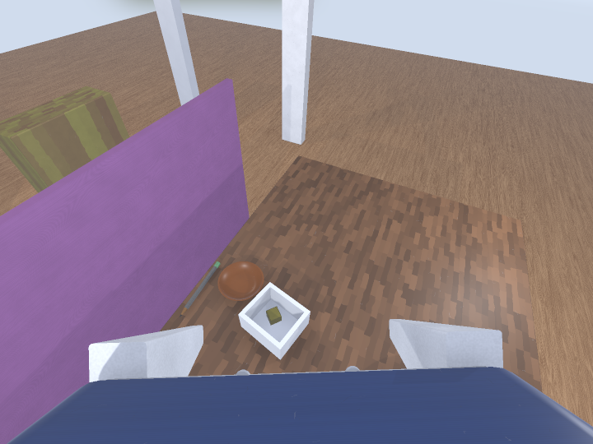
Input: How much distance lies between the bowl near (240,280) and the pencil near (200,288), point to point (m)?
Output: Looks like 0.083 metres.
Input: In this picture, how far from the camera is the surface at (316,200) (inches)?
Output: 31.8 inches.
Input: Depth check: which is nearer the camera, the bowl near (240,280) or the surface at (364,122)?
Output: The bowl near (240,280), by the look of it.
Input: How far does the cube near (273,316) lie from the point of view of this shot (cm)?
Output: Around 54.5 centimetres.
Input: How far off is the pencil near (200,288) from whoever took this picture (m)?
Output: It's roughly 0.598 metres from the lens.
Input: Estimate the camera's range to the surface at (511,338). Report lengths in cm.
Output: The camera is 55.9 centimetres from the surface at (511,338).
